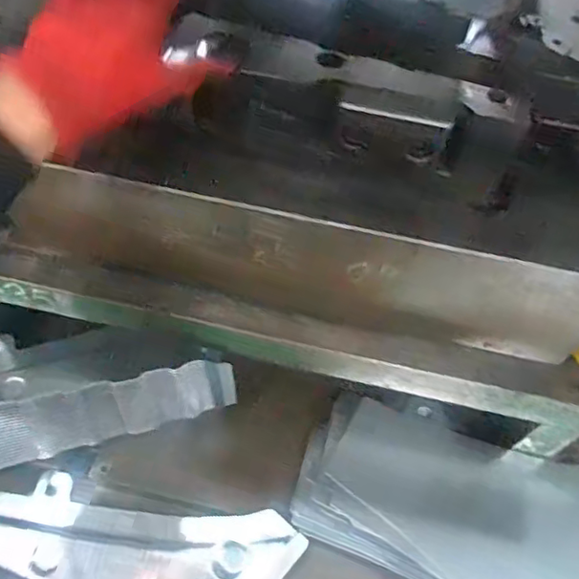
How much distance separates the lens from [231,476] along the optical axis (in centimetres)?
59.6

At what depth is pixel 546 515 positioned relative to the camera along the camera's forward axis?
0.57 meters

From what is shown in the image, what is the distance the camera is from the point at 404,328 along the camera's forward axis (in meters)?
0.50

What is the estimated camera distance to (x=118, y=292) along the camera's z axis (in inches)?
21.17

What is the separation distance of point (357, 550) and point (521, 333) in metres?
0.25

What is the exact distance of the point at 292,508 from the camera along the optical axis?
0.56 m

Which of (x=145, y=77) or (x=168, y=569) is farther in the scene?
(x=168, y=569)

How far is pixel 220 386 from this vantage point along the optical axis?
55.3 cm

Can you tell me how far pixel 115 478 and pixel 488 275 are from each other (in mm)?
409

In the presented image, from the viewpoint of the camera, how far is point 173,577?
0.54 meters

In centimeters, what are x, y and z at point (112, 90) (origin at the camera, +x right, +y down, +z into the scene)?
(-9.4, -10.5, 30.9)

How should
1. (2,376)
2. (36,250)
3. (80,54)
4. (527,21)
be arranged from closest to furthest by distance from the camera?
1. (80,54)
2. (527,21)
3. (36,250)
4. (2,376)

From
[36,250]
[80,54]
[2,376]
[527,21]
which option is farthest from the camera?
[2,376]

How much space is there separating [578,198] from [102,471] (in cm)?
49.6

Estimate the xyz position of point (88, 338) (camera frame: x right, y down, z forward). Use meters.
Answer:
(-0.207, 0.051, 0.584)

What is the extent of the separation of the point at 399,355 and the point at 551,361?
0.13 meters

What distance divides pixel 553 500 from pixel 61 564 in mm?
480

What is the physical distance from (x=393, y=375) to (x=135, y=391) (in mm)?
236

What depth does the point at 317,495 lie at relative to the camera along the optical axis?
1.801 feet

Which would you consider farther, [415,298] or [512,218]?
[415,298]

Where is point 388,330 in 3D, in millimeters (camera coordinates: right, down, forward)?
(84, 36, 506)

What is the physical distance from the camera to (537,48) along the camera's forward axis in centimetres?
44.2

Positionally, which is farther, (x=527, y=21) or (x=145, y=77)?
(x=527, y=21)
